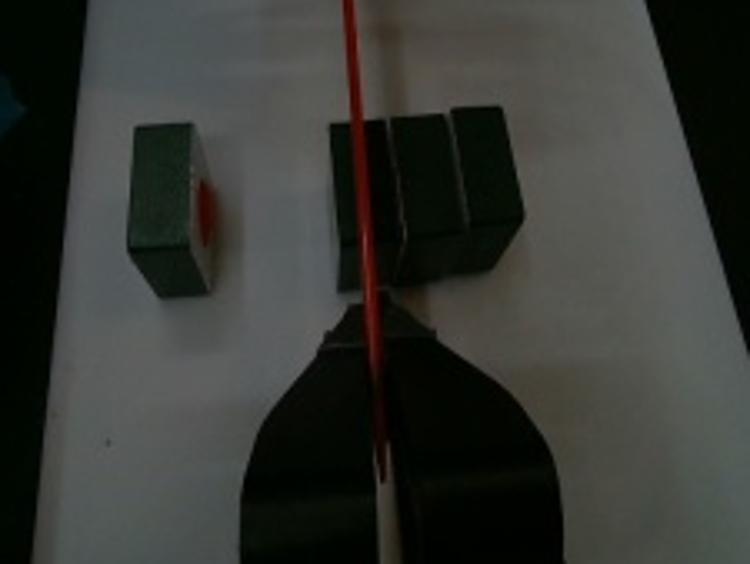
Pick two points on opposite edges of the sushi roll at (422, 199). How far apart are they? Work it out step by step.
Real size ≈ 1.8 cm
Opposite edges: (401, 201), (458, 198)
Apparent size = √((458 - 401)² + (201 - 198)²) = 57 px
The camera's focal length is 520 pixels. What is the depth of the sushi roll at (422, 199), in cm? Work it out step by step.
Depth = focal length · real size / apparent size = 520 · 1.8 / 57 = 16.4 cm
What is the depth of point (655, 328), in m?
0.194
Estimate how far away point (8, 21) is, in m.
0.220
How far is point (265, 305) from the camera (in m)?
0.191
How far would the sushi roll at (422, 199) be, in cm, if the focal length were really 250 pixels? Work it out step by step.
Depth = focal length · real size / apparent size = 250 · 1.8 / 57 = 7.9 cm
